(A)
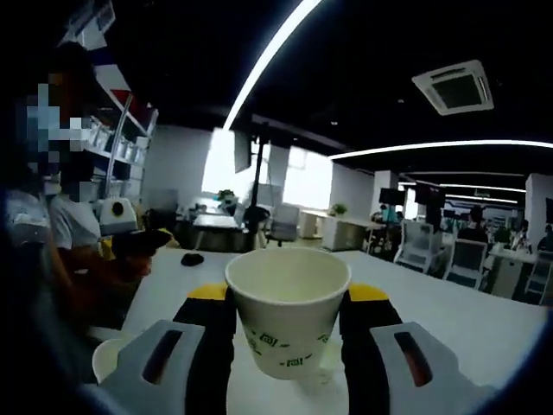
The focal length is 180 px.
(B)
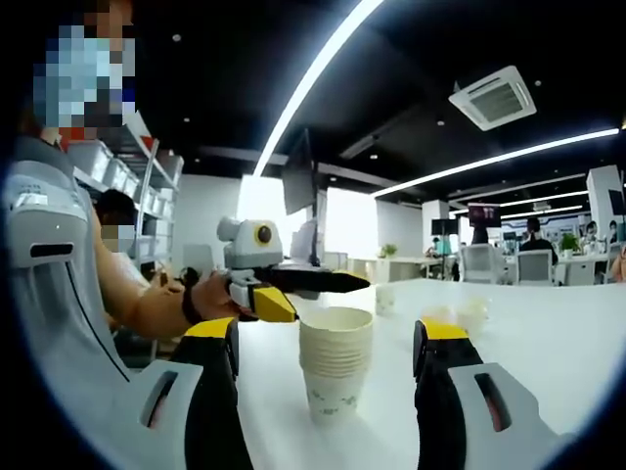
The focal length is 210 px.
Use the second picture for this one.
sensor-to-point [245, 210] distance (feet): 16
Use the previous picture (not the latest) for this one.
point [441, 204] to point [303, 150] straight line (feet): 15
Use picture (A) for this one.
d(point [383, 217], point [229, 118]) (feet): 13
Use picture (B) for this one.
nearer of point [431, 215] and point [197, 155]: point [197, 155]
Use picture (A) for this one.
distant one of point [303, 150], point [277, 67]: point [303, 150]
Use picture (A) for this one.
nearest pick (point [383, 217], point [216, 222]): point [216, 222]
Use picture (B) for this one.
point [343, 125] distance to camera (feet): 10
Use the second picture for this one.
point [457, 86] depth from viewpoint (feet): 5
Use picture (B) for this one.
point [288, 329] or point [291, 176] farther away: point [291, 176]
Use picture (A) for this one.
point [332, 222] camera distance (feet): 14
